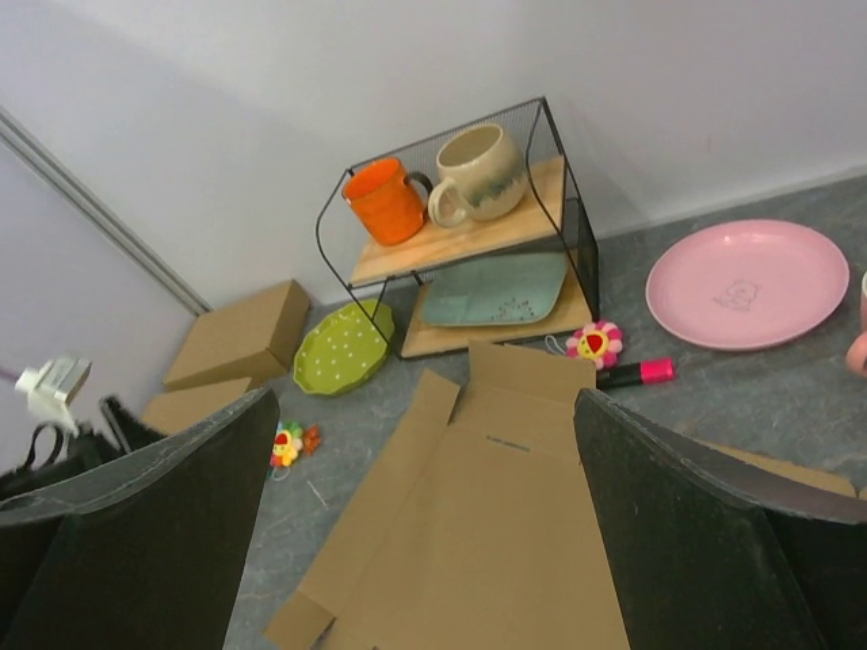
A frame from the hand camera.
The pink mug: how far in front of the fingers, along the direction the hand points? I need it in centimetres. A rough figure will do. Reply in plain English. 17 cm ahead.
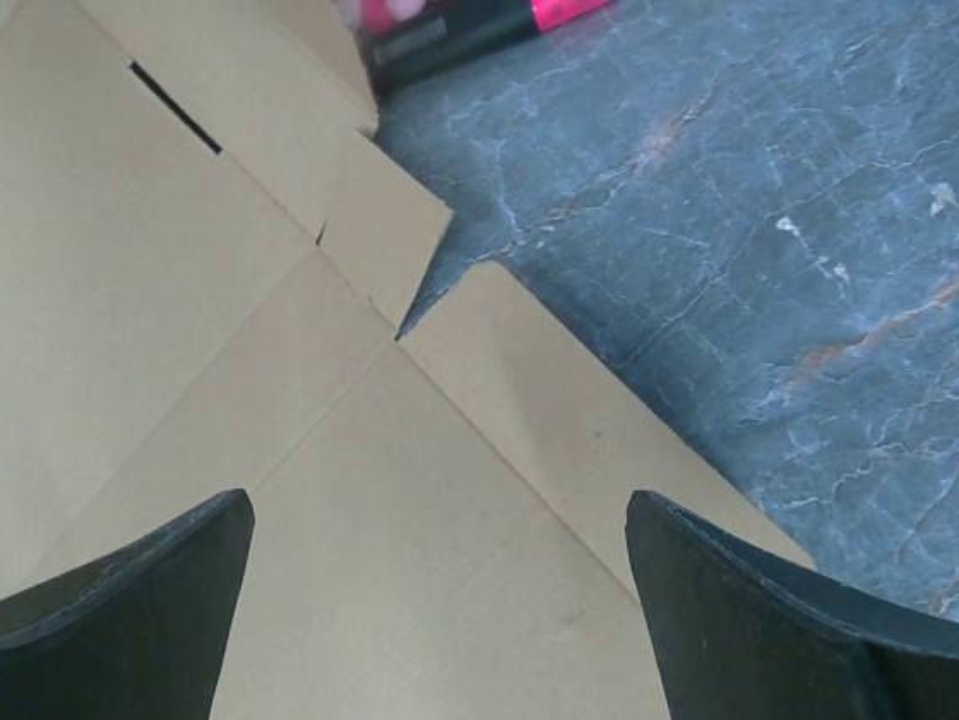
The marker: how far in front of the fingers, along the direction the hand points? I need it in centimetres. A rough figure will do. Reply in plain English. 21 cm ahead.
